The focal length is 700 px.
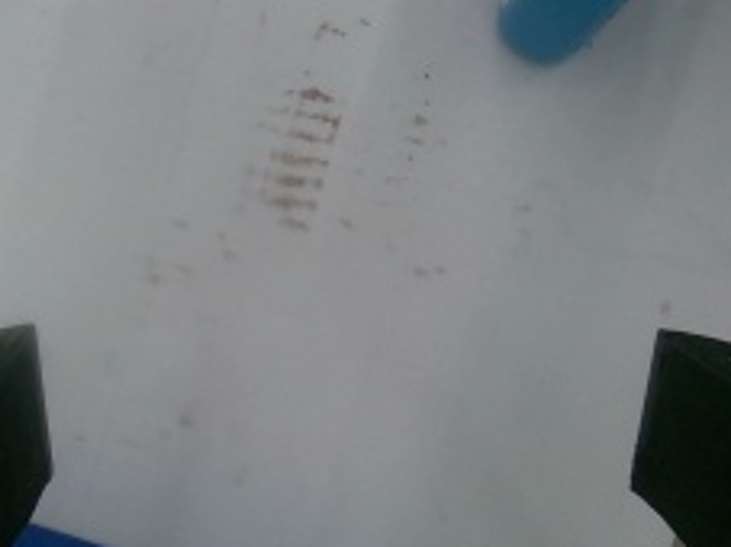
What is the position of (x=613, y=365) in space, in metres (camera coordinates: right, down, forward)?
(0.126, 0.048, 0.378)

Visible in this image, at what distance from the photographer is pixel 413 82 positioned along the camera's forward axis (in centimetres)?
36.6

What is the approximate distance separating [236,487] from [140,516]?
0.06m

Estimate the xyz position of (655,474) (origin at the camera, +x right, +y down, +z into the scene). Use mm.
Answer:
(37, 26, 95)

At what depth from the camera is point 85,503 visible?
0.36m

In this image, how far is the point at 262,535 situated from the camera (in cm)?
36.2

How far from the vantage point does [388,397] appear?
0.37 meters

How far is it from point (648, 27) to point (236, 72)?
0.681 feet

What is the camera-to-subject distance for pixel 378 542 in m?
0.37

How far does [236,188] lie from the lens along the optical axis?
0.36 meters

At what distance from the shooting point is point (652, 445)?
9.5 cm

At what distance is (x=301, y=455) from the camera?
0.36 metres

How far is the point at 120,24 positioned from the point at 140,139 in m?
0.06

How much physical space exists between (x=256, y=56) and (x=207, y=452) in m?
0.21

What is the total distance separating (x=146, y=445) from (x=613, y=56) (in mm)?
312

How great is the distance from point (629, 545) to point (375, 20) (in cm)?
30.3

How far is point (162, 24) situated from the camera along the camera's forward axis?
358 mm

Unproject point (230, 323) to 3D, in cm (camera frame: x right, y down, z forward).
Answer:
(-7.1, 2.6, 36.0)
